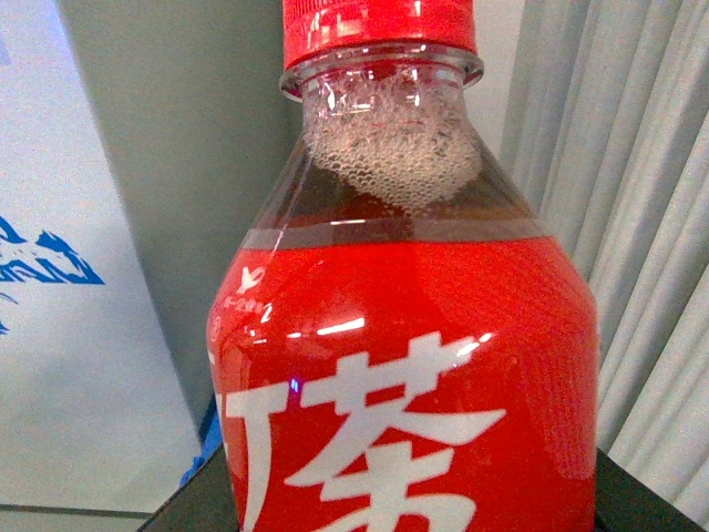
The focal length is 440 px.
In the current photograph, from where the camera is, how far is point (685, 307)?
1.079 ft

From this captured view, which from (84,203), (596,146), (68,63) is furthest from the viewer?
(596,146)

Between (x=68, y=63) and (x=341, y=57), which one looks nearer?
(x=341, y=57)

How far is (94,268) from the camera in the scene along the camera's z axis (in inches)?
13.31

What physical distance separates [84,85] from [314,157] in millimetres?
245

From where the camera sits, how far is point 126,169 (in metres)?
0.302

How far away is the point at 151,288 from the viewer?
35.4cm

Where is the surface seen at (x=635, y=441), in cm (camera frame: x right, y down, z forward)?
(25.0, 15.2, 39.0)

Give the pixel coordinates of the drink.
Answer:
(399,366)

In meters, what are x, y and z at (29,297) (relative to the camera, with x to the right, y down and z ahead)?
(-0.266, 0.021, 0.357)

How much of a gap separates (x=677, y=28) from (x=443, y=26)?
0.366 m

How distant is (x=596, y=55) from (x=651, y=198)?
0.199 metres

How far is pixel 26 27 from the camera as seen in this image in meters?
0.227

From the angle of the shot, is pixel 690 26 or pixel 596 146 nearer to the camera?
pixel 690 26

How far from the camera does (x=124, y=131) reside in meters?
0.292

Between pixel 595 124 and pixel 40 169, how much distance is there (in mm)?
485

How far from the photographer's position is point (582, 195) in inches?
18.91

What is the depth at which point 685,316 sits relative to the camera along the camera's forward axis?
325 millimetres
